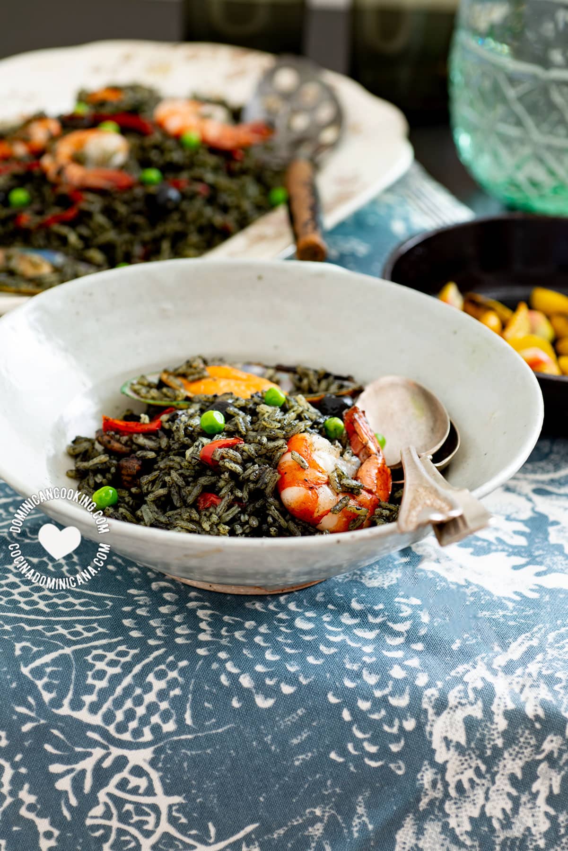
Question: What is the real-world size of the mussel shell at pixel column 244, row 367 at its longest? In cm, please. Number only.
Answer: 10.2

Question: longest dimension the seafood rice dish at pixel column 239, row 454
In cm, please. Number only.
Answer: 11.7

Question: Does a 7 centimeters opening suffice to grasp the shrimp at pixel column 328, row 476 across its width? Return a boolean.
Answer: True

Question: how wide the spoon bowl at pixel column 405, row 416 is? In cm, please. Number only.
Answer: 3.9

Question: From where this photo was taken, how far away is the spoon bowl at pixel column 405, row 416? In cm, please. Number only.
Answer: 47.8

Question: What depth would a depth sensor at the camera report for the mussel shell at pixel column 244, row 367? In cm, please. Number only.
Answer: 51.1

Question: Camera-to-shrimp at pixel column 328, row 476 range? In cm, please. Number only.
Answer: 42.3

